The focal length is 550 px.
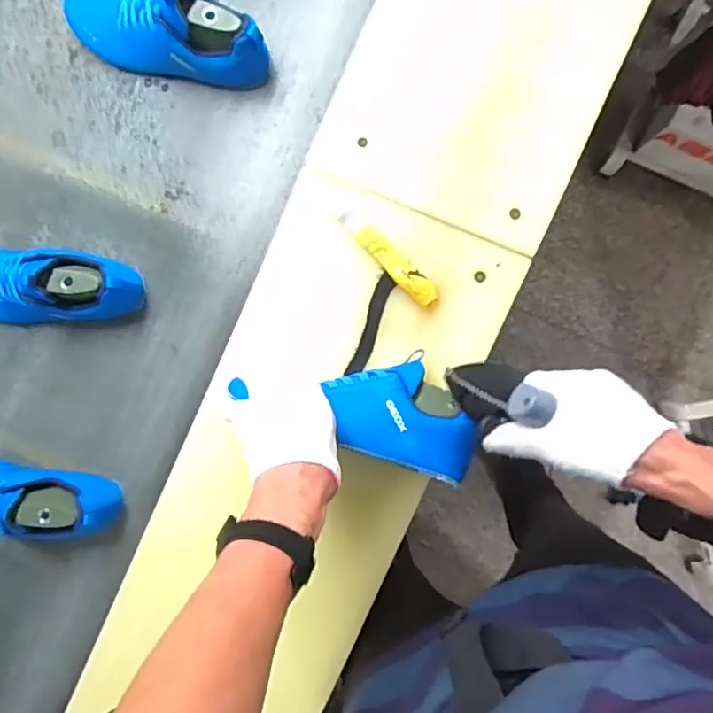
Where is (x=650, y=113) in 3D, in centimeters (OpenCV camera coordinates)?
(59.9, -49.5, 112.7)

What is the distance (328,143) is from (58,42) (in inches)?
15.86

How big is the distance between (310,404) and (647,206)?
111.1 cm

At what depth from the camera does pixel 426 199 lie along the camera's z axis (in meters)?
0.599

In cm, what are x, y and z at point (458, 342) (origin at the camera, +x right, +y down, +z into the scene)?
(10.7, -1.5, 58.4)

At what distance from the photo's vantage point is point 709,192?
125.8 centimetres

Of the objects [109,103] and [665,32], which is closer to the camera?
[109,103]

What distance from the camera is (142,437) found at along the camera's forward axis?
69.0 centimetres

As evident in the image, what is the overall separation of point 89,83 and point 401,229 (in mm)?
455

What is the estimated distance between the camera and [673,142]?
1094 mm

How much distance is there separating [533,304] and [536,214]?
2.468 feet

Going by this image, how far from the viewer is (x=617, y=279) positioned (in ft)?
4.242

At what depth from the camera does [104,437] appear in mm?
696

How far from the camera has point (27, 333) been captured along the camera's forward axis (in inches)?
27.63

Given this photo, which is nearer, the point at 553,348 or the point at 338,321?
the point at 338,321

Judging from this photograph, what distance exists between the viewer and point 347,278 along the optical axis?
0.599 m

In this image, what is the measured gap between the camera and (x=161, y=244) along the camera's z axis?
686mm

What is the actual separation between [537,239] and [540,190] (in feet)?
0.173

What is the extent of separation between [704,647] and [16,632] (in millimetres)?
761

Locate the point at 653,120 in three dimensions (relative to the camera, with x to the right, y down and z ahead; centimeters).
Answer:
(60.2, -48.1, 112.4)

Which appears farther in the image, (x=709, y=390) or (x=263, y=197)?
(x=709, y=390)

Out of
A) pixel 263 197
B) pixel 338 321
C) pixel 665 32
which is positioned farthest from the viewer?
pixel 665 32

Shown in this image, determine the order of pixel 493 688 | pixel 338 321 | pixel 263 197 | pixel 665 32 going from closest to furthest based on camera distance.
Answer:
1. pixel 493 688
2. pixel 338 321
3. pixel 263 197
4. pixel 665 32
